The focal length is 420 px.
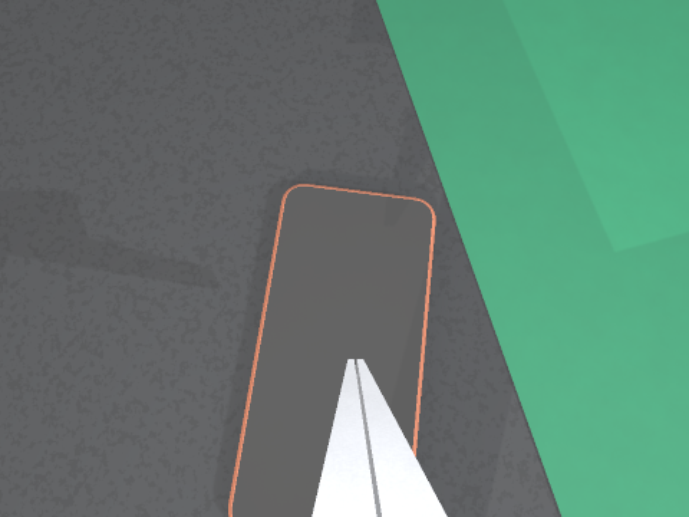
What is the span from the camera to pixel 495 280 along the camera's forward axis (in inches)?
34.06

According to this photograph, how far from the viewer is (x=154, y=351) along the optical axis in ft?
0.651

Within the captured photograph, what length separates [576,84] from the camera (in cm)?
97.7

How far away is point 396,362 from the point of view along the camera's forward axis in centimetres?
19.2

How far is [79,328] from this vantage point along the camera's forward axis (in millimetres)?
200

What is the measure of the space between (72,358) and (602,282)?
0.938 m

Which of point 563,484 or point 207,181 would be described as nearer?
point 207,181

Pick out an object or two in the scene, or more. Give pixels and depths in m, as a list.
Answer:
- phone (322, 319): 0.196 m

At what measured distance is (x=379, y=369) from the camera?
0.191 m

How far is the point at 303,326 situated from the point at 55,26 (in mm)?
227

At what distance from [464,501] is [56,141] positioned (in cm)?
27.1

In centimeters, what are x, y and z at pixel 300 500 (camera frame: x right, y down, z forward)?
(-1.9, 10.3, 17.8)

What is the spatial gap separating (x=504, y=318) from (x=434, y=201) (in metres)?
0.700

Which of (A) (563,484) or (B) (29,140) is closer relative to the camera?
(B) (29,140)

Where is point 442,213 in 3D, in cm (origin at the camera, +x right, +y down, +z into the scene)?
(5.1, -2.3, 21.8)

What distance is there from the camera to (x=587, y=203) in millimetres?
910

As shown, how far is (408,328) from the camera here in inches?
7.72

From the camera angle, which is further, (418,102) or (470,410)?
(418,102)
